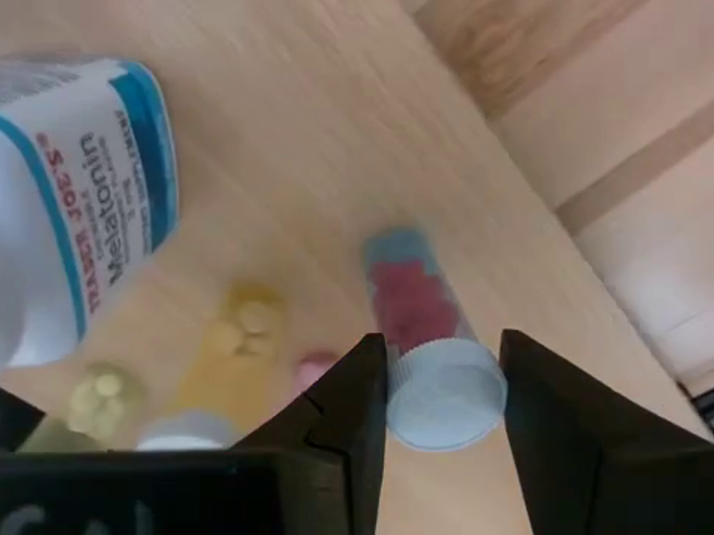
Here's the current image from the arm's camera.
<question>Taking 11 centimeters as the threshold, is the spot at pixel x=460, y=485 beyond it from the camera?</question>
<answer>yes</answer>
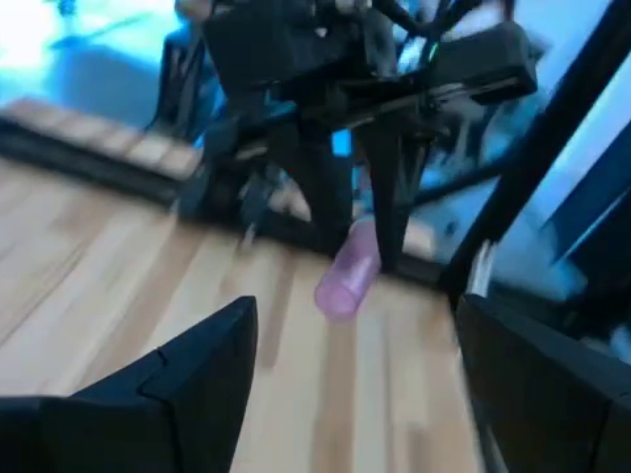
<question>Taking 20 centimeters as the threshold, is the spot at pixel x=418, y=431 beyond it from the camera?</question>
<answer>yes</answer>
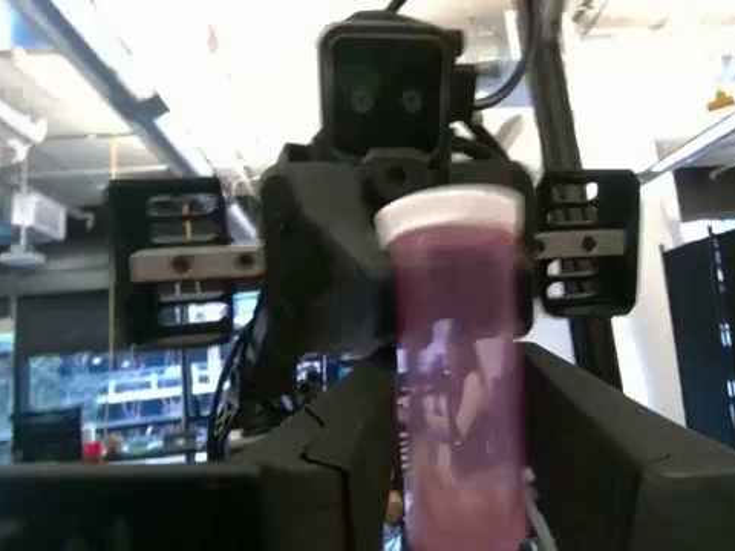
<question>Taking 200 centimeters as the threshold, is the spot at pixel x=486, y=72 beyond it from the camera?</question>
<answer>yes</answer>
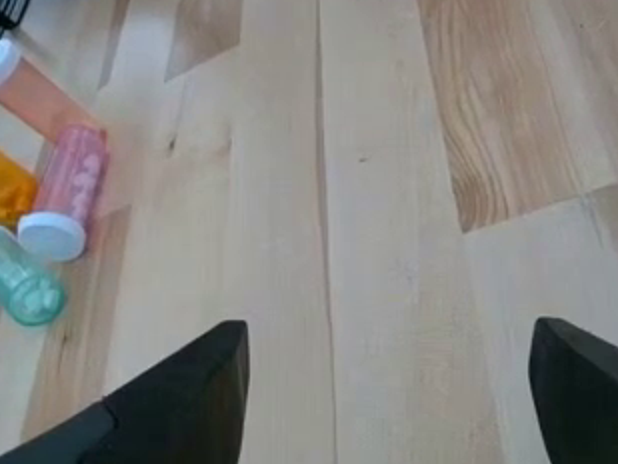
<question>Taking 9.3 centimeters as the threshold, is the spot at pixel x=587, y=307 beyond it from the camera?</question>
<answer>yes</answer>
